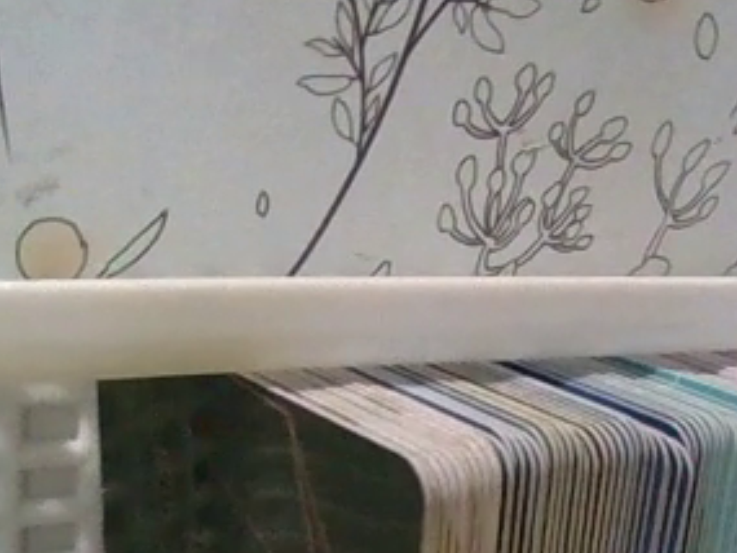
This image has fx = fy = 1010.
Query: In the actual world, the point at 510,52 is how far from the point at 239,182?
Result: 4.1 cm
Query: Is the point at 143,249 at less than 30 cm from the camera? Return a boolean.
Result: true
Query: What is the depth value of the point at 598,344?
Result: 10.1 cm
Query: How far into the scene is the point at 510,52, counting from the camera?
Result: 13.6 cm
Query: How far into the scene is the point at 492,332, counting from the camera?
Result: 9.6 cm
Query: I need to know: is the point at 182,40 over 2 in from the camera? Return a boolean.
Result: true
